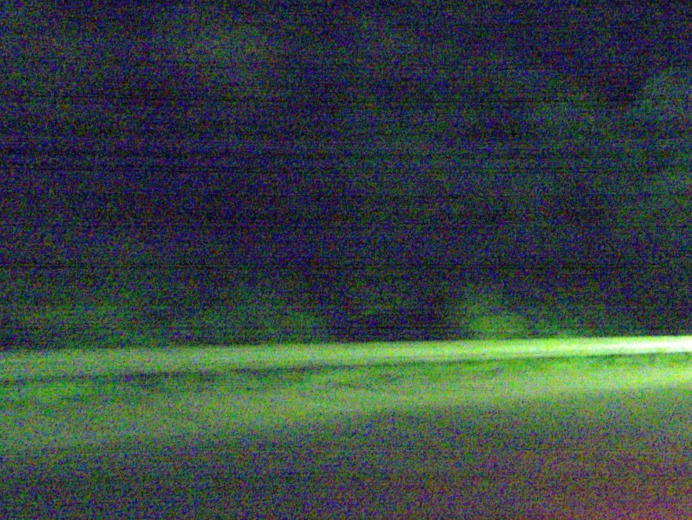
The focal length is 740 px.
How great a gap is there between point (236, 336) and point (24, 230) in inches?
181

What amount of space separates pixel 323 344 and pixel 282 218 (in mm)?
4076

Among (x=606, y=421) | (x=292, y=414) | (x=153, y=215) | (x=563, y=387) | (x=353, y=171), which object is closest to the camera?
(x=606, y=421)

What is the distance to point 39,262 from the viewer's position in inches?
539

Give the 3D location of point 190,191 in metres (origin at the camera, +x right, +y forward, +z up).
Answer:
(-4.16, 20.55, 1.77)

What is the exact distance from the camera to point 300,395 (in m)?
12.3

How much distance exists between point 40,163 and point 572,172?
17.9 meters

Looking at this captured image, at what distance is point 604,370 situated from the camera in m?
17.7

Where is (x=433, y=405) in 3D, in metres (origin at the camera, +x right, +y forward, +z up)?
(1.34, 11.02, -2.13)

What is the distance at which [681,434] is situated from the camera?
8481 millimetres

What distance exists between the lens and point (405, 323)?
63.2 feet

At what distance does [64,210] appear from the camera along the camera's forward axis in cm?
1434

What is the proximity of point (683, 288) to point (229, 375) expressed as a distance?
59.5 ft

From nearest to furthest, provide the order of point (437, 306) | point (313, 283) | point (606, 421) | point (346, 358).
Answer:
point (606, 421)
point (346, 358)
point (313, 283)
point (437, 306)

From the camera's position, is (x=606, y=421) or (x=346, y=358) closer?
(x=606, y=421)

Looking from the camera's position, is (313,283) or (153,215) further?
(313,283)

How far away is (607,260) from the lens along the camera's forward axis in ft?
91.0

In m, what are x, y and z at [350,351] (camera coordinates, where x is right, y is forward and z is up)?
(0.11, 15.05, -1.80)

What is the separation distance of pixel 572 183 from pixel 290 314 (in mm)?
13963

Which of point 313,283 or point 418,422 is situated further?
point 313,283

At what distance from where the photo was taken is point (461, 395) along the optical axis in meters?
12.4

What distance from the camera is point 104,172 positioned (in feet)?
55.4

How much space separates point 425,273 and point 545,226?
511 centimetres
